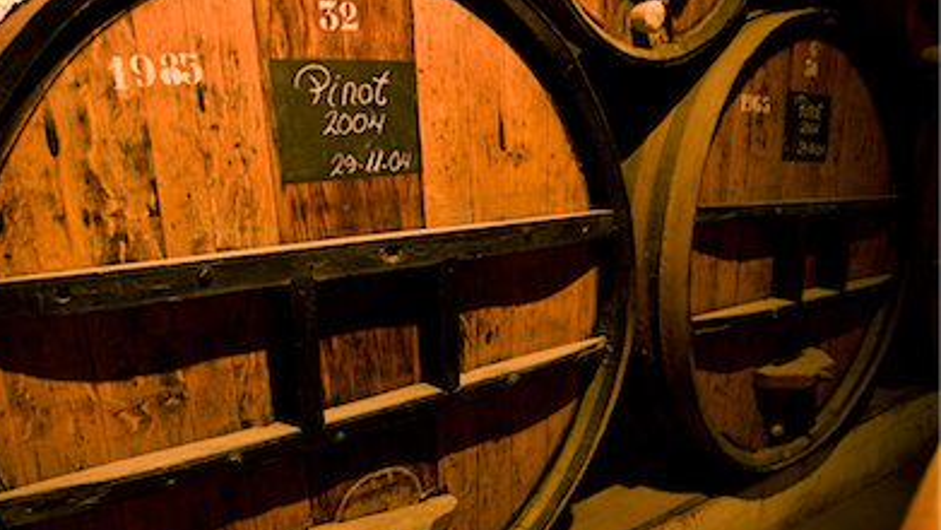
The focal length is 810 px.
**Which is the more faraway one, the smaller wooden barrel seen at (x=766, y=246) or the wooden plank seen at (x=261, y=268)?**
the smaller wooden barrel

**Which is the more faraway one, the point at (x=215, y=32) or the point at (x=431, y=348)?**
the point at (x=431, y=348)

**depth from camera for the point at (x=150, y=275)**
approximately 1.47 m

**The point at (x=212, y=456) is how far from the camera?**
approximately 1.59 m

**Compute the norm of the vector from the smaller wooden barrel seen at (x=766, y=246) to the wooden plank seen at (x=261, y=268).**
approximately 1.81 m

